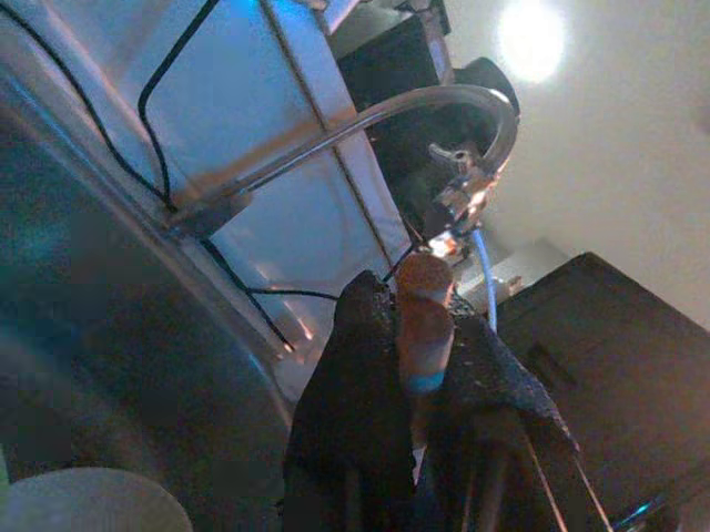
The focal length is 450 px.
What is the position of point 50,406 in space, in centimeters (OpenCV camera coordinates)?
(-26.7, 12.1, 38.4)

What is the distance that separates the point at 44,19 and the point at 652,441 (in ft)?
2.239

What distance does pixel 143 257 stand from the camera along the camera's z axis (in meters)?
0.409

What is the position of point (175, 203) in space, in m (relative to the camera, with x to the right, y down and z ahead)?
(-0.193, -0.066, 0.470)

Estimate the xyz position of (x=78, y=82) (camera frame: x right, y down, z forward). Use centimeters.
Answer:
(-24.2, -15.9, 38.3)

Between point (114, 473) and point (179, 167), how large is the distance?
29.1cm

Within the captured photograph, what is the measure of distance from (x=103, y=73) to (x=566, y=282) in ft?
1.904

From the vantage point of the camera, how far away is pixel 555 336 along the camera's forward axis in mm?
557

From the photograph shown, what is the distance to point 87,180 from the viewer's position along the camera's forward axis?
35.4cm

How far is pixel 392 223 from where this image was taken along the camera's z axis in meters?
0.580

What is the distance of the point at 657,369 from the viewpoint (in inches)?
19.88

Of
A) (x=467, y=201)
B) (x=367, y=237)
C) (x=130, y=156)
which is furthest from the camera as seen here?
(x=367, y=237)

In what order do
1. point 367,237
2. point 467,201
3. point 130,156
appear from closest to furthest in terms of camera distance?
point 467,201, point 130,156, point 367,237

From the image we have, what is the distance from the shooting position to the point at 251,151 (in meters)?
0.487

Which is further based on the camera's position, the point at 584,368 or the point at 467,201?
the point at 584,368

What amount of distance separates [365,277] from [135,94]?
0.413 meters

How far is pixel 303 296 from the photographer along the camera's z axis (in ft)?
2.075

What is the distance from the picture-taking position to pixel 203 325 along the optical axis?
1.546 ft

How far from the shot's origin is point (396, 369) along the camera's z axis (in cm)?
6.7

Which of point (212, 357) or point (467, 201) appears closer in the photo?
point (467, 201)

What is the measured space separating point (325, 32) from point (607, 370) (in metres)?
0.474

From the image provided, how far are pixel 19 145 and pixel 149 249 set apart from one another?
0.128 meters

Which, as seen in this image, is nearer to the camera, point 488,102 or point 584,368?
point 488,102
